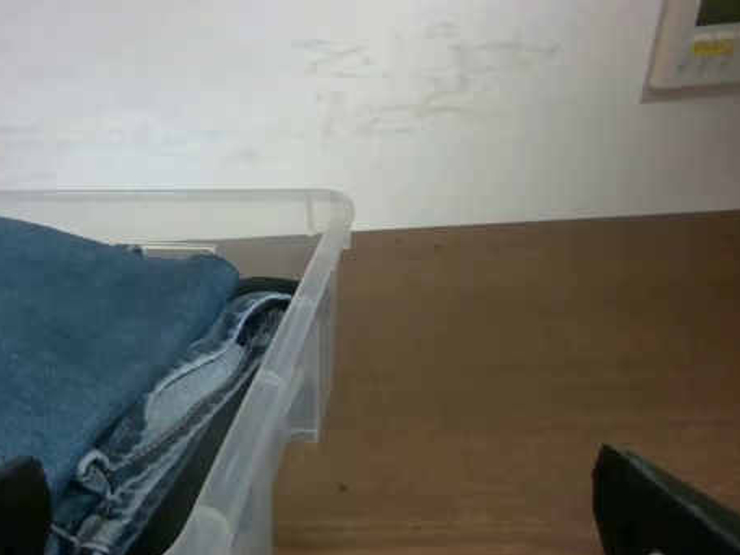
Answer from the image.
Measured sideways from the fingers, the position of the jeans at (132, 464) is 7 cm left.
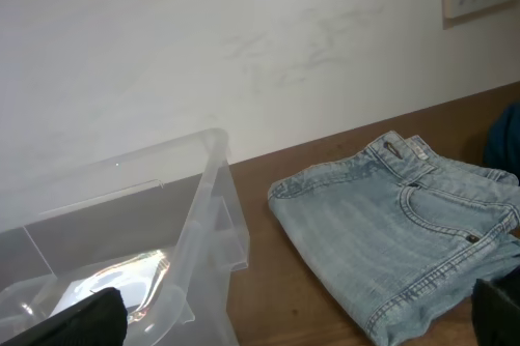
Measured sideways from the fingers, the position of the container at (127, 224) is 21 cm left.
